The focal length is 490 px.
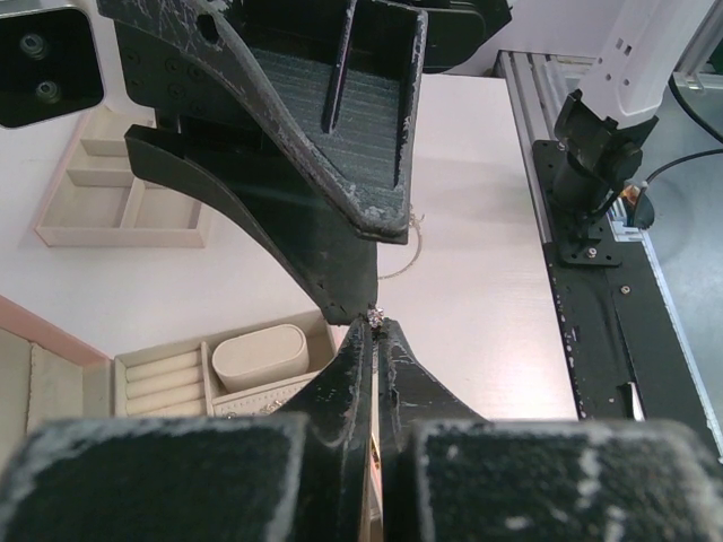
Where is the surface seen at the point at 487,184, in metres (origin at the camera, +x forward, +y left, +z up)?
(0.603, -0.159, 0.108)

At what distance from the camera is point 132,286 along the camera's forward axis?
1.657ft

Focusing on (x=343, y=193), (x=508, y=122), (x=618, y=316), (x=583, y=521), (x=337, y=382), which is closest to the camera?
(x=583, y=521)

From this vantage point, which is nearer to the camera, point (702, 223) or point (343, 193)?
point (343, 193)

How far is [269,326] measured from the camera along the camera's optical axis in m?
0.391

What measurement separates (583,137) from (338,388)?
47.7 centimetres

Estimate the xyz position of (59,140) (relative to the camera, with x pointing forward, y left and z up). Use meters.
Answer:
(0.620, 0.378, 0.163)

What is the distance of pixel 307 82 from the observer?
14.3 centimetres

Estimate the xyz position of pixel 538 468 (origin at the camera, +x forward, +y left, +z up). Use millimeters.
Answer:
(31, -12, -13)

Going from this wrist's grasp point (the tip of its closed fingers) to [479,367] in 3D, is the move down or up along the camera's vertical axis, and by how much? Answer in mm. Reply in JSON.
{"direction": "down", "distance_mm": 75}

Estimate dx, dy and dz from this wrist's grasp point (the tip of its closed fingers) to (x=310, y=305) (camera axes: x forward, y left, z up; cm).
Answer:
(34.9, 5.7, -1.7)

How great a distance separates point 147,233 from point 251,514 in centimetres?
53.5

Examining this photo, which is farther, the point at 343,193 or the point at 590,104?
the point at 590,104

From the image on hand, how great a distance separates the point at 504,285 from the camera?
51.9cm

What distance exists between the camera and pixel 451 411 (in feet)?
0.257

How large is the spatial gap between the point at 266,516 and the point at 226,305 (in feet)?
1.586

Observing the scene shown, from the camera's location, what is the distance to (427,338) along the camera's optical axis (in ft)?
1.580

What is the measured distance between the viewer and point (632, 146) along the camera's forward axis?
46.0cm

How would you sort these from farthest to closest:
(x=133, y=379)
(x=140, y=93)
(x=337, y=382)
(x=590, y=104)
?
(x=590, y=104), (x=133, y=379), (x=140, y=93), (x=337, y=382)

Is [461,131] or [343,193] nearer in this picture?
[343,193]

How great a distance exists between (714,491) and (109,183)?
2.085ft

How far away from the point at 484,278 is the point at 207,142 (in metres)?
0.390

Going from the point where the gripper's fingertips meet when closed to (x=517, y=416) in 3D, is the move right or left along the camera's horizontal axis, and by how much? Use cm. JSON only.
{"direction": "right", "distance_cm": 13.9}

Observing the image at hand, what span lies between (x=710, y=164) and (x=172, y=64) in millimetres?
715

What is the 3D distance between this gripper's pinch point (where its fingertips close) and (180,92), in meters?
0.113

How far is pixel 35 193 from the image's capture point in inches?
22.45

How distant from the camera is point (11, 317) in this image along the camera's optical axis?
0.988ft
